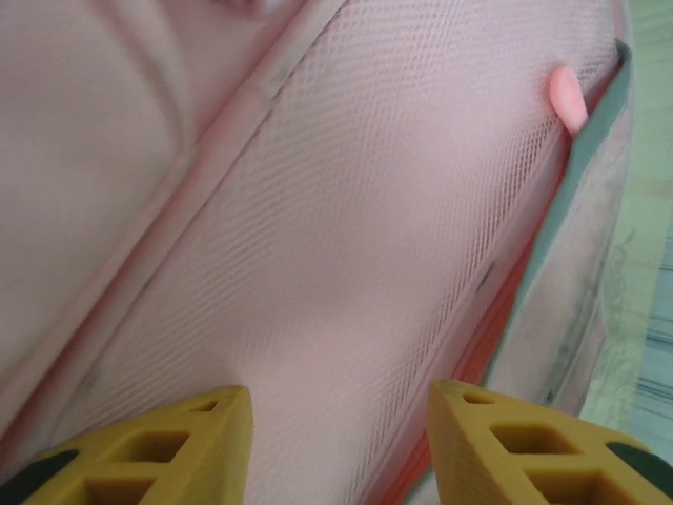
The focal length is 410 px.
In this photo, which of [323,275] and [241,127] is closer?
[241,127]

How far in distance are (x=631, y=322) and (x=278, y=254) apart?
56.9 centimetres

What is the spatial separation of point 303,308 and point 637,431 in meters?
0.74

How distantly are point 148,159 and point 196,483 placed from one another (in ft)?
0.16

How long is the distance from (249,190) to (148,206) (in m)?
0.02

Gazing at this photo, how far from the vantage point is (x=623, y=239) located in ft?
1.41

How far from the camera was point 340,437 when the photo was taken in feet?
0.35

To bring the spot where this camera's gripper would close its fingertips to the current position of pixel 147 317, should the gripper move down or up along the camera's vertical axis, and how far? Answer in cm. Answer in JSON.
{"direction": "up", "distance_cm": 2.3}

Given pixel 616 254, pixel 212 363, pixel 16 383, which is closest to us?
pixel 16 383

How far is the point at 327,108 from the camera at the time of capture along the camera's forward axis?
0.266 feet

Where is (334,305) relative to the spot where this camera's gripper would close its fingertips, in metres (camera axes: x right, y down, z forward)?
(0.000, -0.021, 0.004)

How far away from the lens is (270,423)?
9.5 centimetres

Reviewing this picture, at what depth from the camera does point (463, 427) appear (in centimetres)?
7.0

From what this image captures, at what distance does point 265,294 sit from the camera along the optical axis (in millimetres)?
82

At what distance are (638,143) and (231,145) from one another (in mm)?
490

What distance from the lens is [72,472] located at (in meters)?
0.06

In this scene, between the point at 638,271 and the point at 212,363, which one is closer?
the point at 212,363

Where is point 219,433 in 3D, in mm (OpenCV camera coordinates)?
(-20, 32, 71)

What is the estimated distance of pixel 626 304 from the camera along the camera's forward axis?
470 mm

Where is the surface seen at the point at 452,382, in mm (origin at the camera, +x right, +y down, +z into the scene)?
(26, 28, 88)

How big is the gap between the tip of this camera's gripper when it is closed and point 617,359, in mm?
520

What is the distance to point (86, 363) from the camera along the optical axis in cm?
6.3

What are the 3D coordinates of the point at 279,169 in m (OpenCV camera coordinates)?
(-0.010, -0.015, 0.077)

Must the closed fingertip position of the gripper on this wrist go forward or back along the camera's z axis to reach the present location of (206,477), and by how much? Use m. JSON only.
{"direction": "back", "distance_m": 0.029}

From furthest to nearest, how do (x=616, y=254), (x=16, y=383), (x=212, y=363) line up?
(x=616, y=254) → (x=212, y=363) → (x=16, y=383)

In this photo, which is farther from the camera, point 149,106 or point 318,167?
point 318,167

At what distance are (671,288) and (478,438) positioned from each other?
70.8cm
